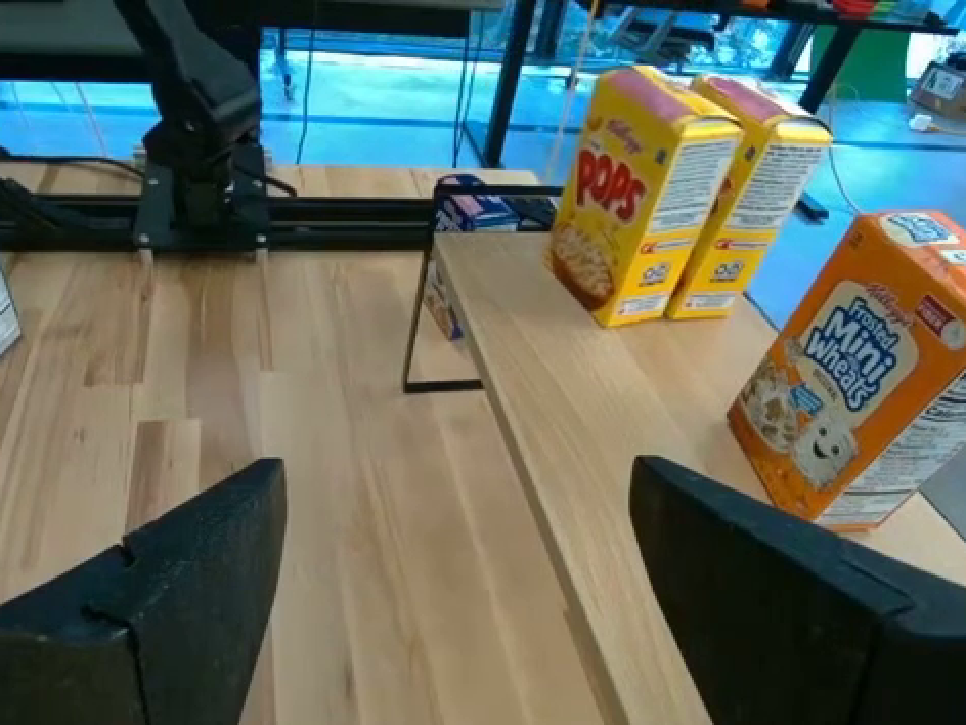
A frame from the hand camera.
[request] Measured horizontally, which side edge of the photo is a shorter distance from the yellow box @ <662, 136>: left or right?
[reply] right
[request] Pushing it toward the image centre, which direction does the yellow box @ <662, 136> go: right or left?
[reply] left
